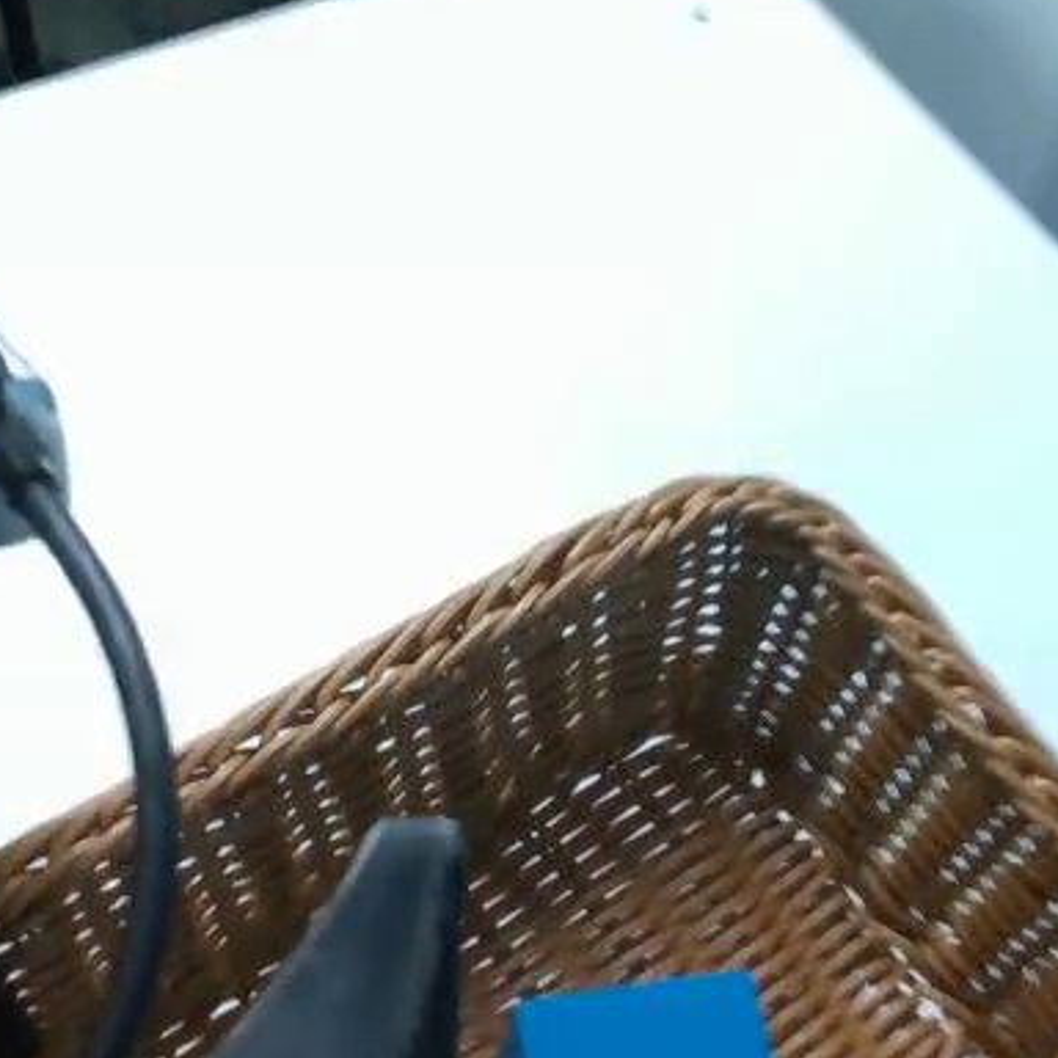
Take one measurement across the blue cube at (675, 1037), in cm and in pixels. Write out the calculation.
True size ≈ 4.9 cm
Opposite edges: (511, 1037), (767, 1037)
Size in the image = 767 - 511 = 256 px
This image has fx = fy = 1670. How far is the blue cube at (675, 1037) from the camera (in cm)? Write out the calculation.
Distance = focal length · true size / size in the image = 1670 · 4.9 / 256 = 32.0 cm
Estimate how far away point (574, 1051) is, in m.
0.32
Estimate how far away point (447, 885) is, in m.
0.11
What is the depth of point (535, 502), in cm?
60.5
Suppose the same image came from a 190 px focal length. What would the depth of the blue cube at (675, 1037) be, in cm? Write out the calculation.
Distance = focal length · true size / size in the image = 190 · 4.9 / 256 = 3.6 cm
